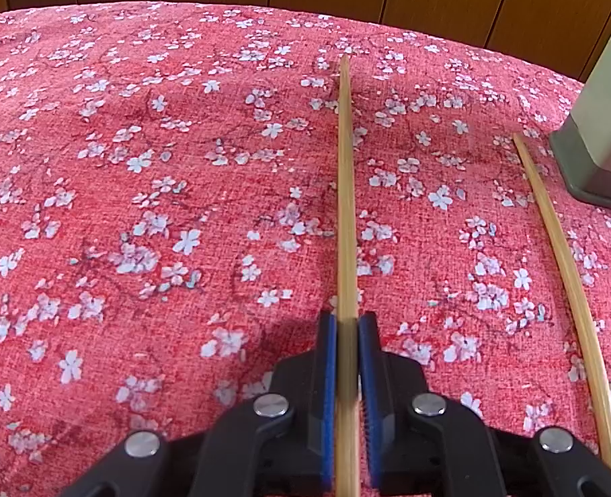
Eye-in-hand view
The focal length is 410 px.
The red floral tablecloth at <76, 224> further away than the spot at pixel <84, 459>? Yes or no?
yes
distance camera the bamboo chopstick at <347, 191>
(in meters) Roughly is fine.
I'd say 0.16 meters.
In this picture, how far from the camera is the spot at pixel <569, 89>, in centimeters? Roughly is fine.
It's roughly 26 centimeters from the lens.
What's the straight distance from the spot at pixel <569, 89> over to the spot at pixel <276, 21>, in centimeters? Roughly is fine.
23 centimeters or so.
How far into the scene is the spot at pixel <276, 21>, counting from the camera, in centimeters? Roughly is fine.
The spot at pixel <276, 21> sits about 25 centimeters away.
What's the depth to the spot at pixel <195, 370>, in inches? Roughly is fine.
5 inches or so.
